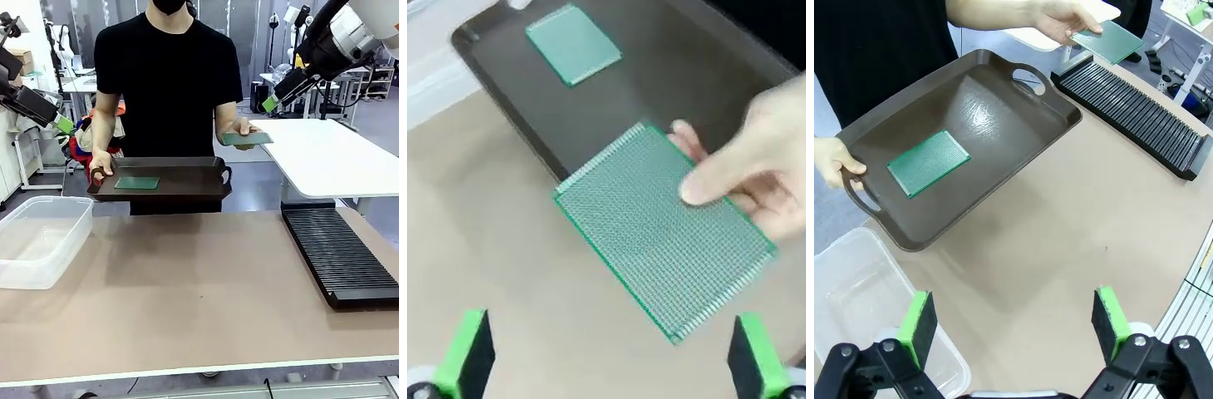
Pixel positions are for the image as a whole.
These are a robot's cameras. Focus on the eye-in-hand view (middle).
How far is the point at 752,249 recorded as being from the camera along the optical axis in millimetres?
277

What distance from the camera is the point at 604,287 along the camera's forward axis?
1.867 feet

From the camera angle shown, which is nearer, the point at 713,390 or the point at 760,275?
the point at 713,390

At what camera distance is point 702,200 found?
0.280 m

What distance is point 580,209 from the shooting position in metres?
0.299

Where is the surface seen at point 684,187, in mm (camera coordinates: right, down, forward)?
(50, -8, 284)

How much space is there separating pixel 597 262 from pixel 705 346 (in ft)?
0.585

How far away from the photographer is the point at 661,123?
46.9cm

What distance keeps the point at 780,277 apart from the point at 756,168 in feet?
1.058

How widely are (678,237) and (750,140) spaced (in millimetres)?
79

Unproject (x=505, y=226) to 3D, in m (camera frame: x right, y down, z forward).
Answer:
(-0.143, 0.038, 0.618)

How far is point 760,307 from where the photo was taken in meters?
0.536

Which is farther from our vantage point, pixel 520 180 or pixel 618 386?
pixel 520 180

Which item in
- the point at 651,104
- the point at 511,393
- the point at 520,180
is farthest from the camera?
the point at 520,180

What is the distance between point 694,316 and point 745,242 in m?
0.058

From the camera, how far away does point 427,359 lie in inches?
21.84

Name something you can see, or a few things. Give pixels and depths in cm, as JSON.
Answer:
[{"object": "PCB", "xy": [660, 229], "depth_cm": 28.9}]

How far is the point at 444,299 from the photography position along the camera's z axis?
0.586m
